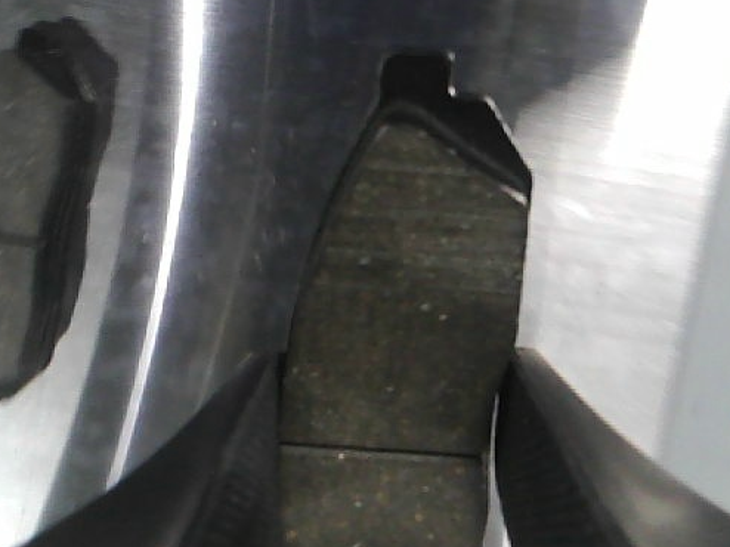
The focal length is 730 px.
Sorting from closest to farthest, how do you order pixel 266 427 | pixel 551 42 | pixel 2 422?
pixel 266 427 < pixel 551 42 < pixel 2 422

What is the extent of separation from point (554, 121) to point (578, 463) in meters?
0.161

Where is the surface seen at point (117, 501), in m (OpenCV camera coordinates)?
(-0.025, 0.023, 0.078)

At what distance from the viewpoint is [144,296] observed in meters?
0.240

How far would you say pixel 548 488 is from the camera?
0.303 ft

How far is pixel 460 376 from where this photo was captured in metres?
0.115

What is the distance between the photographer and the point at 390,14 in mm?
224

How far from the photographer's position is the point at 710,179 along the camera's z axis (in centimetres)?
22.5

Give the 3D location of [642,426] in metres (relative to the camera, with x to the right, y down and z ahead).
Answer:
(0.089, 0.049, 0.235)

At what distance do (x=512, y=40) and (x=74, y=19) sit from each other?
13.8 centimetres

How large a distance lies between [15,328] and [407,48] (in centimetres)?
15.0

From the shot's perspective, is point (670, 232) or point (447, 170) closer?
point (447, 170)

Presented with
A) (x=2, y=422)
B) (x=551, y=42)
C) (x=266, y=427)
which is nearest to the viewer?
(x=266, y=427)

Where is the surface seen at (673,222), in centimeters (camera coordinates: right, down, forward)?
(9.7, -1.6, 22.7)

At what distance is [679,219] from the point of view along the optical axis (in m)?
0.227

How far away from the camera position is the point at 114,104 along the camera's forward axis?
23.0cm

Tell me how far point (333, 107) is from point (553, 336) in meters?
0.101

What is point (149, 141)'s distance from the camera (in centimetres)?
23.5

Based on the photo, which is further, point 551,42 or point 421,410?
point 551,42

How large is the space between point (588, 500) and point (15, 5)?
0.759 feet

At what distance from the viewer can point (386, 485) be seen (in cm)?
11.6

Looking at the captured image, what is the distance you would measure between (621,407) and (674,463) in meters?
0.025

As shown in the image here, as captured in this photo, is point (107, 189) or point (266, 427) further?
point (107, 189)
